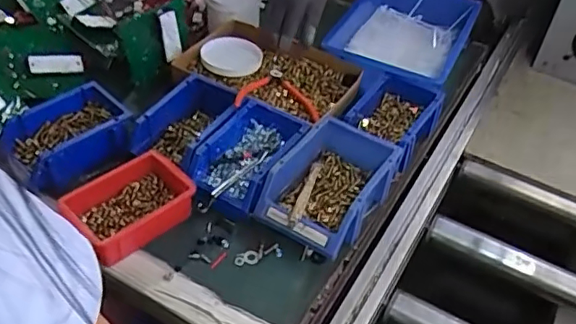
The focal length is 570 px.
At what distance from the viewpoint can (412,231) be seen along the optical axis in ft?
2.618

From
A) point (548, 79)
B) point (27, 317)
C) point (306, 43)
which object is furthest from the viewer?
point (548, 79)

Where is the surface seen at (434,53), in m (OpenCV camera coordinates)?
(0.254, -0.189, 0.990)

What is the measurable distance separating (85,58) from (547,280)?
772 mm

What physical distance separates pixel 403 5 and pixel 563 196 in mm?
446

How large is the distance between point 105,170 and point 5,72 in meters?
0.254

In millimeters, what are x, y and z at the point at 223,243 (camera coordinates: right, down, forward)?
(-83, 105, 735)

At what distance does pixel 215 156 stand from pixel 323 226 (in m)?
0.188

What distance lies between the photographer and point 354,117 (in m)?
0.846

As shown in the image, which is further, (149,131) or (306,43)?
(306,43)

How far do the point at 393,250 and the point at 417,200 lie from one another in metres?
0.088

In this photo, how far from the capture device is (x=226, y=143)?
0.817 meters

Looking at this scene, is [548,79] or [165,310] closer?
[165,310]

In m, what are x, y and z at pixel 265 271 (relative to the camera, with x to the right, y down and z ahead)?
(-0.028, 0.137, 0.714)

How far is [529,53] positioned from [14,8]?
99.7 cm

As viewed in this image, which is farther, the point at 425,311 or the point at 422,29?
the point at 422,29

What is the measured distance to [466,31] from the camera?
102.4 cm

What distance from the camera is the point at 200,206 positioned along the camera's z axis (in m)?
0.744

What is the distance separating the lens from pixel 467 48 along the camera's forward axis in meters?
1.055

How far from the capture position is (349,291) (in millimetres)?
730

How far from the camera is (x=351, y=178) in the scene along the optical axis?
796 mm

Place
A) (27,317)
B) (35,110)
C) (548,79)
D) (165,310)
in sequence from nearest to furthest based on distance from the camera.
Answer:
(27,317), (165,310), (35,110), (548,79)

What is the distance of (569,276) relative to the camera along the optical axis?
77.5 centimetres
